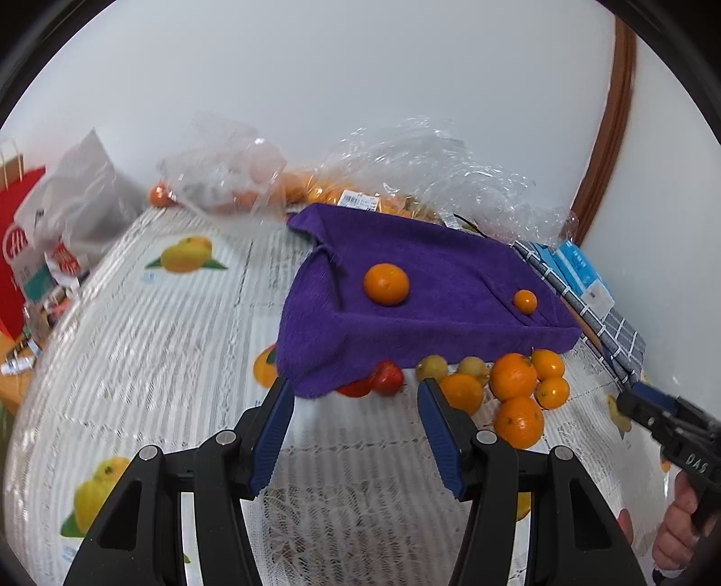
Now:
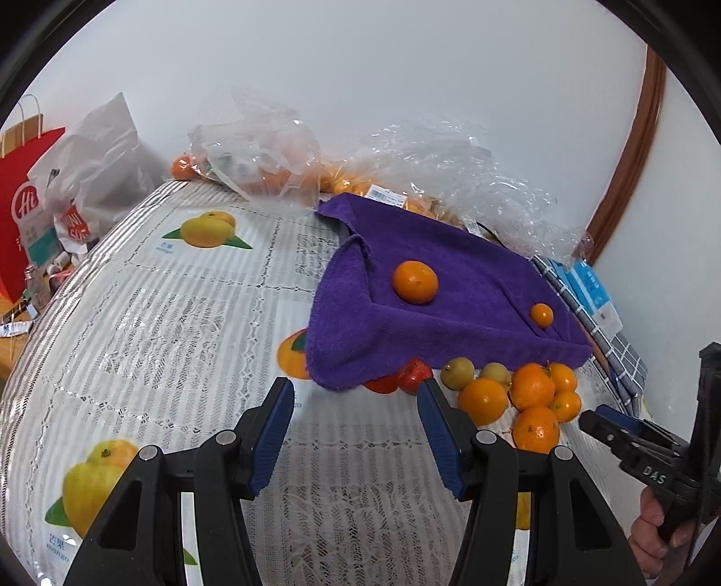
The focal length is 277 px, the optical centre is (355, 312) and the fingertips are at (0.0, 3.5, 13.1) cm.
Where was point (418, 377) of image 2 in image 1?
[387, 379]
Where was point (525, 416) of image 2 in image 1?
[506, 407]
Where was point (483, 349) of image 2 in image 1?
[457, 345]
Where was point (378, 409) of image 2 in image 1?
[351, 413]
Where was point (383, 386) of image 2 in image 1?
[355, 390]
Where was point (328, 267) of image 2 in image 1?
[294, 282]
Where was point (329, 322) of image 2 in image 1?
[295, 335]
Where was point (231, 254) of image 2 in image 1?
[209, 277]
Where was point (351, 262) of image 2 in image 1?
[317, 274]
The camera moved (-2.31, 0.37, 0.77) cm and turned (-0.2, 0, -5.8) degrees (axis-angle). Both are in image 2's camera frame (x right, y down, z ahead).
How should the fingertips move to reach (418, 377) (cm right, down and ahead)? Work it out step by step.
In image 1: (387, 379)
Lens distortion: small
Corrected for the turn = (387, 379) rotated by (0.2, 0, 5.8) degrees = (380, 381)
Parallax in x = 380 - 418 = -38 px
Pixels from centre = 380 - 355 = 25 px
Depth = (focal length * move right - pixels from centre * move ahead) / parallax = (277 * (-2.31) - 25 * 0.77) / (-38) = (-639.87 - 19.25) / (-38) = -659.12 / (-38) = 17.3 cm
Right of the camera: about 4.1 cm
Down from the camera: about 4.2 cm
Offset = (right, down, depth) - fingertips = (4.1, 4.2, 17.3) - (0.0, 3.5, 13.1) = (4.1, 0.7, 4.2) cm
If I closed now, would that point be between the fingertips? no
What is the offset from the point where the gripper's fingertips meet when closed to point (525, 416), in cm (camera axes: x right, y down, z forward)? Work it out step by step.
In image 1: (506, 407)
Lens distortion: too large to triangulate
Depth by eye: about 16.7 cm
Right of the camera: about 12.6 cm
Down from the camera: about 7.7 cm
Offset = (right, down, depth) - fingertips = (12.6, 7.7, 16.7) - (0.0, 3.5, 13.1) = (12.6, 4.2, 3.6) cm
If I closed now, would that point be between the fingertips? no
